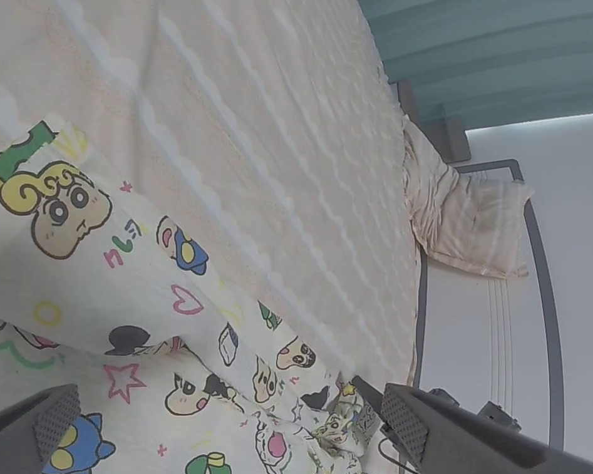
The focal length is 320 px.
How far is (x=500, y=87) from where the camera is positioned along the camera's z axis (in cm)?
142.6

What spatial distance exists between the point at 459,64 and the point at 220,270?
1.664 m

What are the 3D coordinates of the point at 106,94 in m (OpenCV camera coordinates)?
(-0.109, -0.086, 0.160)

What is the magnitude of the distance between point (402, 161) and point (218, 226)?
36.40 inches

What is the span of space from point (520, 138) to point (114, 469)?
1861 millimetres

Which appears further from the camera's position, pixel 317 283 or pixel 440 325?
pixel 440 325

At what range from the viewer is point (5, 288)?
8.7 centimetres

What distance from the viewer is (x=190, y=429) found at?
0.183 m

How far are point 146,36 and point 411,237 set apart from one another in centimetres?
103.6

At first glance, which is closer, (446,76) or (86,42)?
(86,42)

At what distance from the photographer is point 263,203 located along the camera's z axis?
1.000 ft

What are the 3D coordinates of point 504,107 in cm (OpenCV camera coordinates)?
(108.6, -64.4, 149.5)

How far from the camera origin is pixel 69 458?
0.358ft

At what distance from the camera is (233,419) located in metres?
0.215

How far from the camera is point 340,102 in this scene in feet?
1.817

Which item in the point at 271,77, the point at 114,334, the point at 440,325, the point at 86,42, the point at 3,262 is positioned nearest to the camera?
the point at 3,262

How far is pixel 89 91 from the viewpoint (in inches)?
5.93

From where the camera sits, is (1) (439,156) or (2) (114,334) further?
(1) (439,156)

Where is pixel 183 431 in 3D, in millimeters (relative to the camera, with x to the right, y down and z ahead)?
(-67, 125, 179)

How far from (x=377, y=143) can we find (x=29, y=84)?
29.23 inches

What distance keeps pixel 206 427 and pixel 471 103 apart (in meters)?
1.853

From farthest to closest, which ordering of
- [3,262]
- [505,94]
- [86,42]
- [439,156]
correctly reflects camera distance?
[505,94], [439,156], [86,42], [3,262]

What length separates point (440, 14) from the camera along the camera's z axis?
1180 mm
